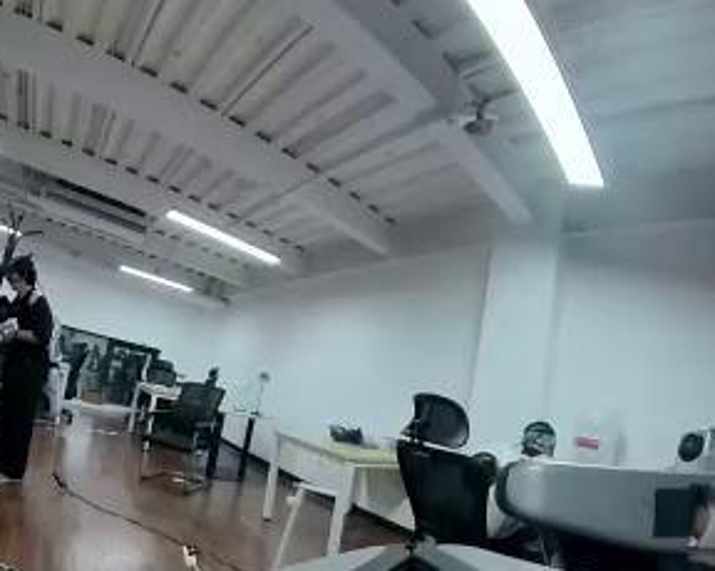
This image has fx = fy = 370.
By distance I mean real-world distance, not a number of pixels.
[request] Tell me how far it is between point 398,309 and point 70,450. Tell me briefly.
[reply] Going straight from point 398,309 to point 70,450 covers 3.74m.
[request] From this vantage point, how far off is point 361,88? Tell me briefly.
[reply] The range from the camera to point 361,88 is 2.40m.
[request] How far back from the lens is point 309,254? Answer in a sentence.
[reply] The distance from the camera to point 309,254 comes out to 5.28m.
